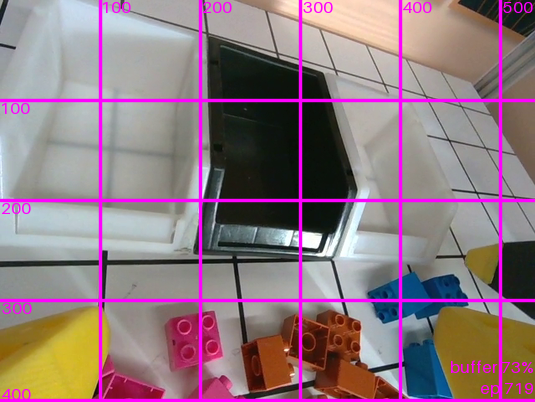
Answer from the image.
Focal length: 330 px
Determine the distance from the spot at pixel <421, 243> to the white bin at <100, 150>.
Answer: 30.4 centimetres
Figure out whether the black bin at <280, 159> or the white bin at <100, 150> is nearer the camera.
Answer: the white bin
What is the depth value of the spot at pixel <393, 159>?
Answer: 38.3 centimetres
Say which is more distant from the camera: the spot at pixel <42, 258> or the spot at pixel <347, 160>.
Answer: the spot at pixel <347, 160>
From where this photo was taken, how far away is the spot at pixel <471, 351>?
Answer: 7.9 centimetres
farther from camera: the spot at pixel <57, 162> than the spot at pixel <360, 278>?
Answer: no
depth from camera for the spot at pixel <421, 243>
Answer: 32.0 centimetres
